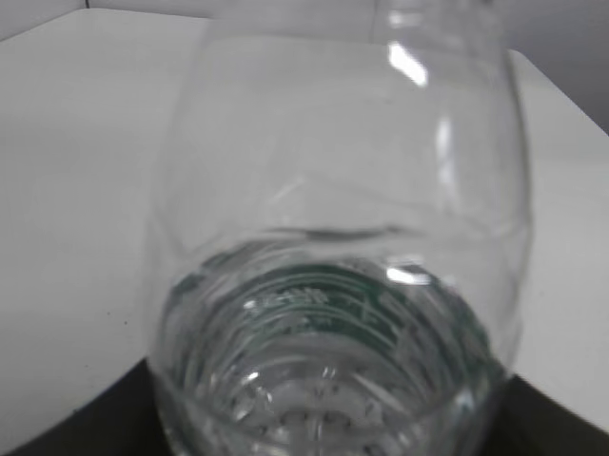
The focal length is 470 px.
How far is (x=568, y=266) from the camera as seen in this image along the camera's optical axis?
0.246m

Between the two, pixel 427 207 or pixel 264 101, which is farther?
pixel 264 101

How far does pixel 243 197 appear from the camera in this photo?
0.898 feet

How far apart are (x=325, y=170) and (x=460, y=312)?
129 millimetres

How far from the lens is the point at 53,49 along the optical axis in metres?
0.456

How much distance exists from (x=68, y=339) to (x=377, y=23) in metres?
0.432

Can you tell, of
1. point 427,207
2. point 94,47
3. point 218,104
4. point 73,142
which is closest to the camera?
point 427,207

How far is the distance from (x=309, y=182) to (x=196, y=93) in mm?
151

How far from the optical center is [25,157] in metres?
0.292

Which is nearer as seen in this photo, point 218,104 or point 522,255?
point 522,255

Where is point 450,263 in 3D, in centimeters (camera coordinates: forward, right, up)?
(24.2, 7.5, -2.6)

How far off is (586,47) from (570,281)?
1.503 feet

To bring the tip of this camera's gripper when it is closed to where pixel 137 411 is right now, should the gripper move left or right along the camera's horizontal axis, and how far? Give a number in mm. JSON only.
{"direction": "left", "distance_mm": 30}

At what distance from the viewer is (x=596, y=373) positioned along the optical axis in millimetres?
191

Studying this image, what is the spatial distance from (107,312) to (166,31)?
16.74 inches

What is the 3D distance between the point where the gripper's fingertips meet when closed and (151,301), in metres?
0.109

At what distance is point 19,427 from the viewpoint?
6.04 inches

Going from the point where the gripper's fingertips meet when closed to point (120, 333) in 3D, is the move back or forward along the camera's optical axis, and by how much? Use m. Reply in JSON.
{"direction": "forward", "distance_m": 0.068}

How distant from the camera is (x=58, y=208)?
0.827 ft

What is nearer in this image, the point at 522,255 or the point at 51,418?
the point at 51,418

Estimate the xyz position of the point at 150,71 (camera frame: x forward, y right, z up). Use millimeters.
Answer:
(429, -140, 129)

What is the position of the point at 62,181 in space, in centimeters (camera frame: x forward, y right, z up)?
(27.3, -14.0, 1.8)

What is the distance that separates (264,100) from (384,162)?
116 mm

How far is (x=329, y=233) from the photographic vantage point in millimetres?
252

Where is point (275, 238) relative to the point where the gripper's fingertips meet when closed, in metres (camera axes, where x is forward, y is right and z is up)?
(0.125, -0.018, 0.022)

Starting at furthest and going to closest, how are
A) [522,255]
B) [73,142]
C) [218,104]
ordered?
[218,104] → [73,142] → [522,255]

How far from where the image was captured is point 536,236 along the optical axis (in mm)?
266
